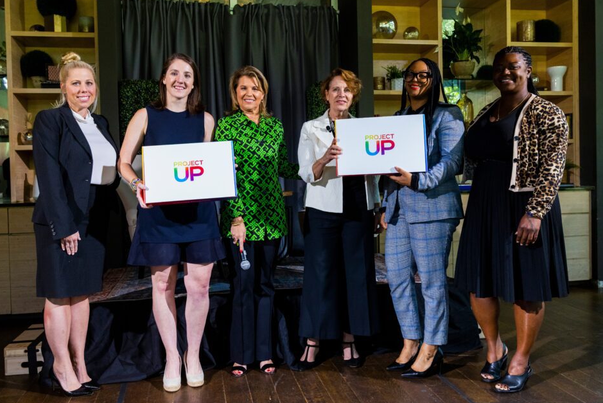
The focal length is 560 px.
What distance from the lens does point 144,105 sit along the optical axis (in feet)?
13.5

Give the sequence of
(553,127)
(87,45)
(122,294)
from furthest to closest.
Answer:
(87,45) → (122,294) → (553,127)

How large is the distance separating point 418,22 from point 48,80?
10.4 feet

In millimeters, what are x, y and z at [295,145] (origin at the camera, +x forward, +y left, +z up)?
(4581, 47, 456)

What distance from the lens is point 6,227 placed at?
3.98m

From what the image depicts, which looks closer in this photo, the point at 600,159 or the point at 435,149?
the point at 435,149

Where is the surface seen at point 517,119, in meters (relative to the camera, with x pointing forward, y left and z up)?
(2.41, -0.93, 0.35)

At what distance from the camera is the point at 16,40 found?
14.1 ft

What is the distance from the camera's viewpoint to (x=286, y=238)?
4337 millimetres

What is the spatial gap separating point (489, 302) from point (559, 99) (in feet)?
10.6

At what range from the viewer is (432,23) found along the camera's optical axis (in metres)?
4.82

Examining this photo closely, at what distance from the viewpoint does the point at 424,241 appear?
2575mm

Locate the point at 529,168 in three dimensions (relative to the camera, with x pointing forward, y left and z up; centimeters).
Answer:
(236, -96, 14)

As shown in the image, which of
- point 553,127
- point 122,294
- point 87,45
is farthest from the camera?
point 87,45

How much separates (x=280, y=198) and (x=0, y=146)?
2928mm

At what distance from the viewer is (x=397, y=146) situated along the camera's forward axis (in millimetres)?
2485

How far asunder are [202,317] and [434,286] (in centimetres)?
110

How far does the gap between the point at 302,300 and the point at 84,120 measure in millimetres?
1337

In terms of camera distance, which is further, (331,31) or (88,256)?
(331,31)

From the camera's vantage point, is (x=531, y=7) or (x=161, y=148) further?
(x=531, y=7)

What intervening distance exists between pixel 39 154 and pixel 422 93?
5.59 feet

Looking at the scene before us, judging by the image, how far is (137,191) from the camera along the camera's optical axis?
2.41 m

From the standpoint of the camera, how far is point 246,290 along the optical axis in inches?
106
